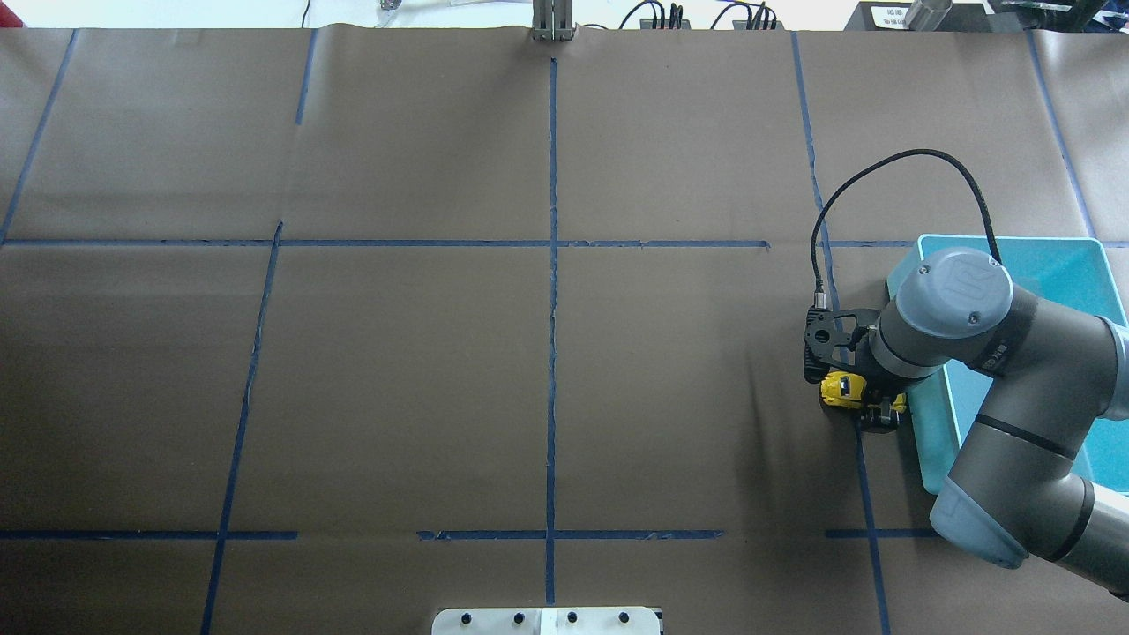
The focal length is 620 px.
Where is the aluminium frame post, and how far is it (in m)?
(551, 19), 0.990 m
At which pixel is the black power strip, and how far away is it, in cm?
(767, 19), 112.9 cm
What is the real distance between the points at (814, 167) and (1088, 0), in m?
0.678
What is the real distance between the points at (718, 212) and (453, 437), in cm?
50.4
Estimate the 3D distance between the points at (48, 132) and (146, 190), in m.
0.194
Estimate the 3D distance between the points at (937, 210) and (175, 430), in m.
1.113
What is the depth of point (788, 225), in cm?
91.0
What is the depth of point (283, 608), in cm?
72.2
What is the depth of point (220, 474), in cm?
77.8
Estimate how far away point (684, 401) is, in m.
0.818
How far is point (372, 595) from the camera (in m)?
0.731
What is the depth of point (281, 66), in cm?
101.1
